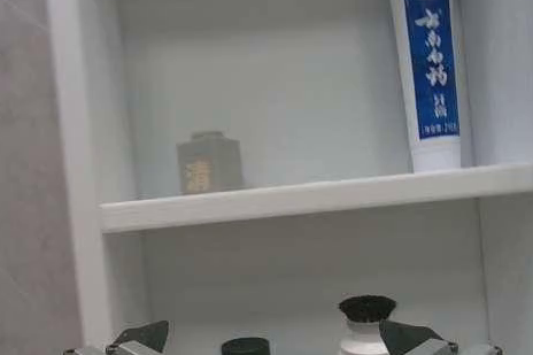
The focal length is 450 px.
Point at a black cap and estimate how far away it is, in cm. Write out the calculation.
Position in the image: (240, 352)
Opposite edges: (222, 353), (269, 353)
Span in pixels = 269 - 222 = 47 px
Physical span ≈ 3.2 cm
Distance from the camera = focal length × physical span / span in pixels = 450 × 3.2 / 47 = 30.6 cm
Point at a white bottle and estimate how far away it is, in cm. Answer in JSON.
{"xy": [362, 348], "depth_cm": 27.7}
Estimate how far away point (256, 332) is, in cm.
36.2
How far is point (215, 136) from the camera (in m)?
0.310
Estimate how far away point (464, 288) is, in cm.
35.9
